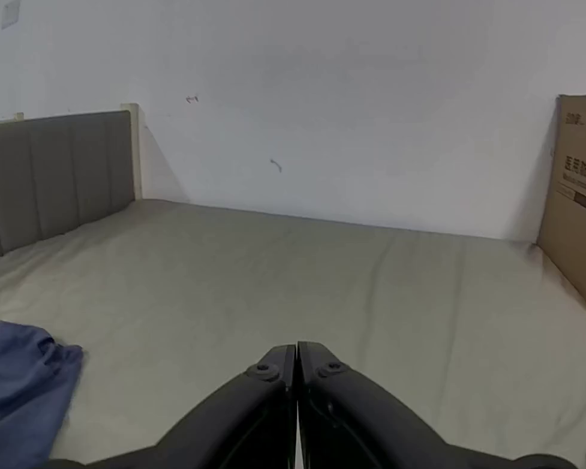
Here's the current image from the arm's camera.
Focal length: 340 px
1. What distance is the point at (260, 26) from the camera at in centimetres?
about 98.2 cm
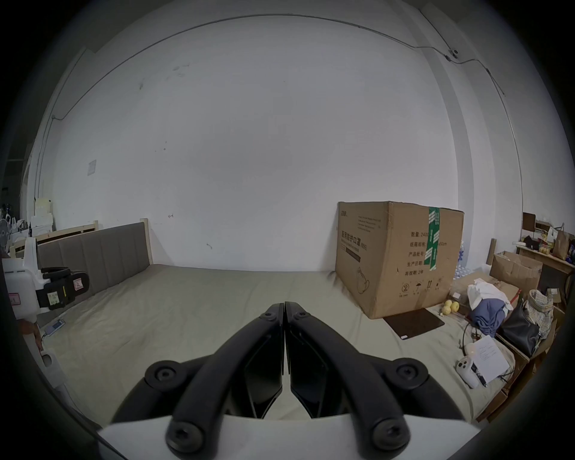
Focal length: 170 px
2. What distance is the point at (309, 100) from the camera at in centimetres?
about 102.2 cm
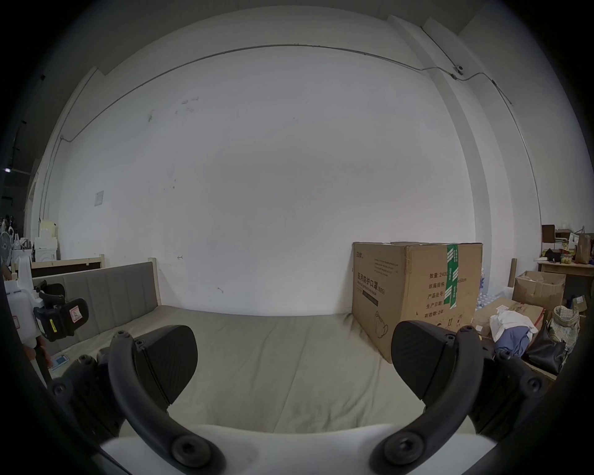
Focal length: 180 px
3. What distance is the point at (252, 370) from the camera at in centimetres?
about 55.0 cm
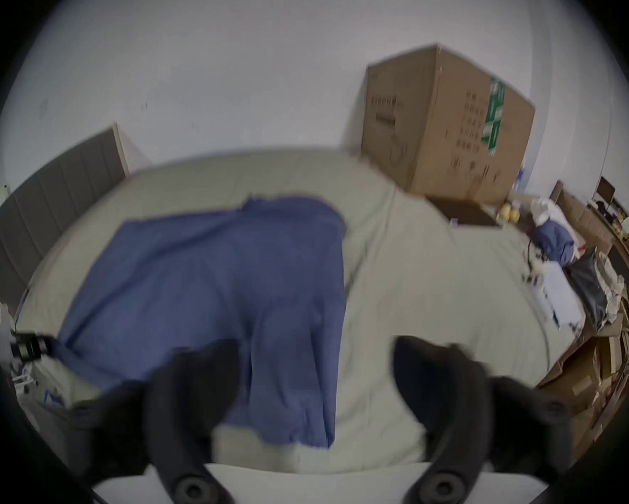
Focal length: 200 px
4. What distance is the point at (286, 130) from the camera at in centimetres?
about 94.5 cm
